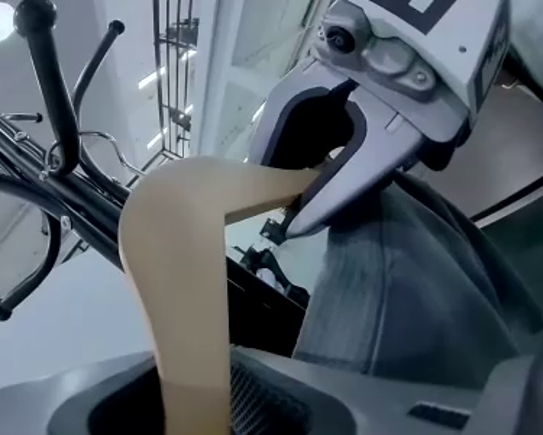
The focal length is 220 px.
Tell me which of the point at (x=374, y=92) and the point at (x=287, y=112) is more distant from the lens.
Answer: Comparing the point at (x=374, y=92) with the point at (x=287, y=112), the object at greater depth is the point at (x=287, y=112).
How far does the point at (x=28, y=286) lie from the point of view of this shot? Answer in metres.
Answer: The distance from the camera to the point at (x=28, y=286) is 0.101 metres.
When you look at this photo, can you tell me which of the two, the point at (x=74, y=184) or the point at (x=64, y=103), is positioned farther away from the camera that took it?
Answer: Of the point at (x=74, y=184) and the point at (x=64, y=103), the camera is farther from the point at (x=74, y=184).
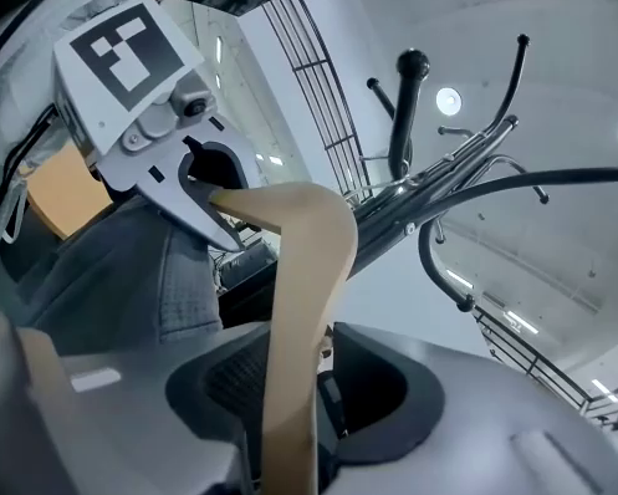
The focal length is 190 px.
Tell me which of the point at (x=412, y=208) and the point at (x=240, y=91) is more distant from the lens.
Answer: Comparing the point at (x=412, y=208) with the point at (x=240, y=91), the object at greater depth is the point at (x=240, y=91).
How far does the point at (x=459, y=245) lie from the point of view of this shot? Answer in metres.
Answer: The distance from the camera to the point at (x=459, y=245) is 4.690 metres.
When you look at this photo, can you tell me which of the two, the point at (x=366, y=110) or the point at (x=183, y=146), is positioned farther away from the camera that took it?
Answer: Of the point at (x=366, y=110) and the point at (x=183, y=146), the camera is farther from the point at (x=366, y=110).
